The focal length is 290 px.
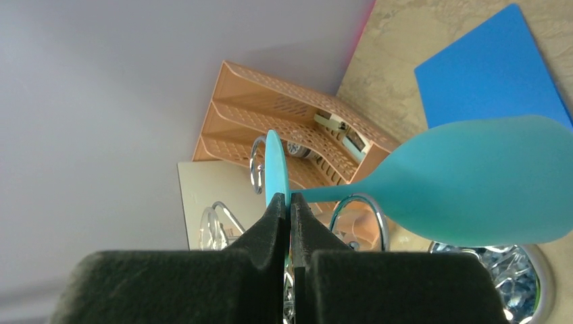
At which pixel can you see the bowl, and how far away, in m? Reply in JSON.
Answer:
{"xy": [513, 282], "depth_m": 0.344}

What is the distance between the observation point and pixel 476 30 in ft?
1.425

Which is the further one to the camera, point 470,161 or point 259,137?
point 259,137

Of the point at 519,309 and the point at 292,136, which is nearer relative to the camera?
the point at 519,309

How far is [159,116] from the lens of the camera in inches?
22.90

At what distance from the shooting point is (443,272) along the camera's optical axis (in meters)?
0.033

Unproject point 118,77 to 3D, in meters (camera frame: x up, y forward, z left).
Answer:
(0.159, 0.520, 0.311)

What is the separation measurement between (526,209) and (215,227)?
22.9 centimetres

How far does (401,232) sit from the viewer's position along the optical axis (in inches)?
19.70

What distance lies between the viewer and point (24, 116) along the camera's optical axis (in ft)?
1.608

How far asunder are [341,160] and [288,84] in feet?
0.625

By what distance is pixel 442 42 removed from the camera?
481mm

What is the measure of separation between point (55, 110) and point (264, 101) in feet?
1.224

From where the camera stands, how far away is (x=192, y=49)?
0.550m

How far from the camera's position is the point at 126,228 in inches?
26.24

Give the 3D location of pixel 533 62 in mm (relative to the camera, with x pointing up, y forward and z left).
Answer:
(131, 364, -303)

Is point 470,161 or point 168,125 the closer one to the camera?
point 470,161

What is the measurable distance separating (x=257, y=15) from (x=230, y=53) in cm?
9.1
